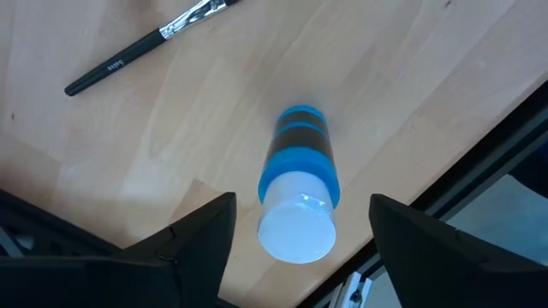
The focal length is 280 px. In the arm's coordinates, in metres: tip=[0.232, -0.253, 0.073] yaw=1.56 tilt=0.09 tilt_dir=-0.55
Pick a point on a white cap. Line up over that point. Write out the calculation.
White cap: at (298, 194)
Where the gripper would land: (302, 205)
Offset right in the picture ≈ -0.002 m
Offset up in the picture ≈ 0.014 m
Picture right, in the arm's axes = (cos(yaw), sin(yaw)) = (cos(1.56), sin(1.56)) = (0.011, 1.000)
Picture up, in the arm's axes = (-sin(yaw), cos(yaw)) = (-1.000, 0.011)
Move = offset right × picture right + offset up × picture up = -0.002 × (0.011, 1.000) + 0.014 × (-1.000, 0.011) = (-0.014, -0.002) m
Goal = tip + move = (0.232, -0.253) + (-0.014, -0.002) = (0.218, -0.255) m
Distance to move = √((-0.014)² + (-0.002)²) = 0.014 m
Lined up to begin with (within 0.02 m)? 0.014 < 0.02, so yes
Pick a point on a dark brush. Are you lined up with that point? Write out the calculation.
Dark brush: at (146, 45)
Where the gripper would land: (302, 205)
Offset right in the picture ≈ -0.090 m
Offset up in the picture ≈ 0.056 m
Picture right, in the arm's axes = (cos(yaw), sin(yaw)) = (cos(1.56), sin(1.56)) = (0.011, 1.000)
Picture up, in the arm's axes = (-sin(yaw), cos(yaw)) = (-1.000, 0.011)
Move = offset right × picture right + offset up × picture up = -0.090 × (0.011, 1.000) + 0.056 × (-1.000, 0.011) = (-0.057, -0.089) m
Goal = tip + move = (0.232, -0.253) + (-0.057, -0.089) = (0.175, -0.342) m
Distance to move = √((-0.057)² + (-0.089)²) = 0.106 m
Lined up (within 0.02 m)? 0.106 ≥ 0.02, so no
